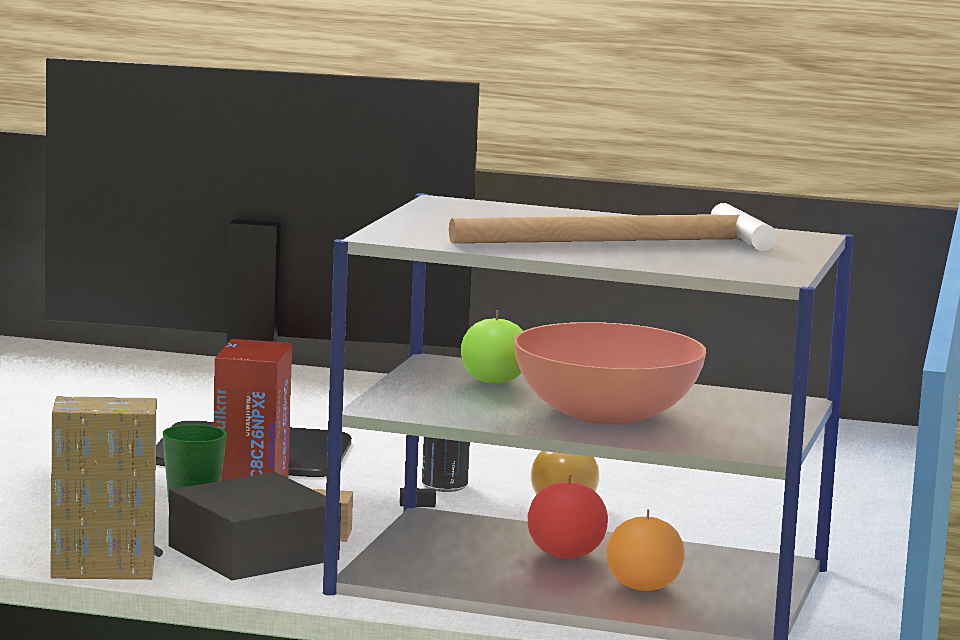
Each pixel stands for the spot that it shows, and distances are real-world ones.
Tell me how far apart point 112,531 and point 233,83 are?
0.61 m

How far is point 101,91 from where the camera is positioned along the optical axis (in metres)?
2.97

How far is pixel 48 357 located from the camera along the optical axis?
3439 millimetres

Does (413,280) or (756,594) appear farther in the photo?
(413,280)

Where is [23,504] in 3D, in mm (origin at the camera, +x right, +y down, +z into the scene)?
(-499, 202, 2815)

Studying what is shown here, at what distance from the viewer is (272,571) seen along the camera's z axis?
263.0 centimetres

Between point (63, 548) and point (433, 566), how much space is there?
0.37 meters

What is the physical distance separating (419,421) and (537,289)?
2.837 feet

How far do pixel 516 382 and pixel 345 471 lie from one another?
0.38 metres

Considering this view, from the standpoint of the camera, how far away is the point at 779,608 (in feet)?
8.03

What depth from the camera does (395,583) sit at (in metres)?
2.58

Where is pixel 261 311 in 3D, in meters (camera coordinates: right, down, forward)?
(-0.253, -0.010, 2.978)

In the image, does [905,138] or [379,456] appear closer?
[379,456]

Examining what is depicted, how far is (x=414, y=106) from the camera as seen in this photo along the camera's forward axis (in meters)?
2.93

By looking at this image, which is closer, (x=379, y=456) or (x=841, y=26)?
(x=379, y=456)

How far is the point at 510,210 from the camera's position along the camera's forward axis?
268.5 centimetres

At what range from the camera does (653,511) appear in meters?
2.89

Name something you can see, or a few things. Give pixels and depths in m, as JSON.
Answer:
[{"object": "hammer", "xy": [616, 228], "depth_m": 2.536}]
